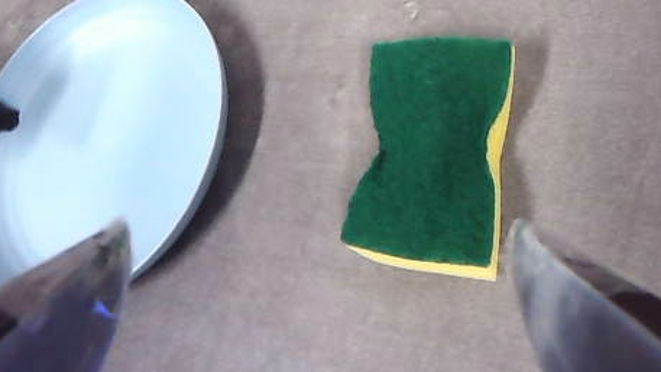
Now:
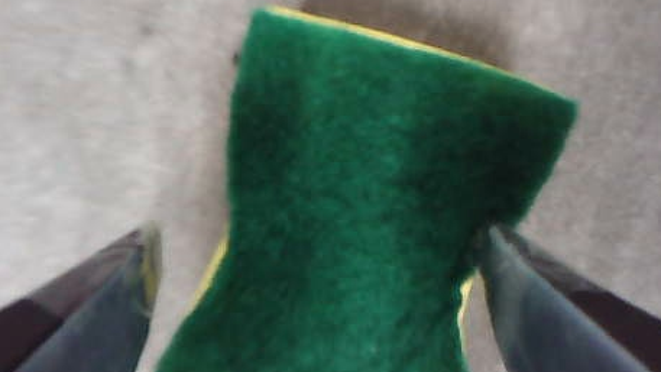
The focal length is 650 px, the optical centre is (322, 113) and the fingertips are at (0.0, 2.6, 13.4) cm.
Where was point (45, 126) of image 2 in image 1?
[300, 135]
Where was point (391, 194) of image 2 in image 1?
[436, 101]
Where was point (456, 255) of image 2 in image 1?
[474, 122]
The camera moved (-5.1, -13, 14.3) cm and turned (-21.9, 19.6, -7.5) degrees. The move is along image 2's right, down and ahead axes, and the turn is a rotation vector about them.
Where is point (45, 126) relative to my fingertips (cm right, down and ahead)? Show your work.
Same point in image 1: (300, 135)
Lens distortion: small
With the camera's turn undone = (300, 135) rotated by (21.9, -19.6, 7.5) degrees = (68, -154)
Disparity in y = -154 - 126 = -280 px
Pixels from centre = -154 - 113 = -267 px
Depth = (focal length * move down - pixels from centre * move ahead) / disparity = (650 * (-13) - (-267) * 14.3) / (-280) = (-8450 - (-3818.1)) / (-280) = -4631.9 / (-280) = 16.5 cm
Right of the camera = (x - centre x) * depth / focal length = (45 - 322) * 16.5 / 650 = -7.0 cm
Down from the camera = (y - centre y) * depth / focal length = (126 - 113) * 16.5 / 650 = 0.3 cm
Offset = (right, down, depth) - fingertips = (-7.0, 0.3, 16.5) - (0.0, 2.6, 13.4) = (-7.0, -2.3, 3.1) cm
Is that point where the fingertips would close? no
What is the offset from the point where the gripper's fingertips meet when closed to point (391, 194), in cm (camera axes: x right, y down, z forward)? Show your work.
Same point in image 1: (436, 101)
Lens distortion: small
With the camera's turn undone = (436, 101) rotated by (21.9, -19.6, 7.5) degrees = (228, -163)
Disparity in y = -163 - 194 = -357 px
Pixels from centre = -163 - 113 = -276 px
Depth = (focal length * move down - pixels from centre * move ahead) / disparity = (650 * (-13) - (-276) * 14.3) / (-357) = (-8450 - (-3946.8)) / (-357) = -4503.2 / (-357) = 12.6 cm
Right of the camera = (x - centre x) * depth / focal length = (391 - 322) * 12.6 / 650 = 1.3 cm
Down from the camera = (y - centre y) * depth / focal length = (194 - 113) * 12.6 / 650 = 1.6 cm
Offset = (right, down, depth) - fingertips = (1.3, 1.6, 12.6) - (0.0, 2.6, 13.4) = (1.3, -1.0, -0.8) cm
Is that point where the fingertips would close? maybe
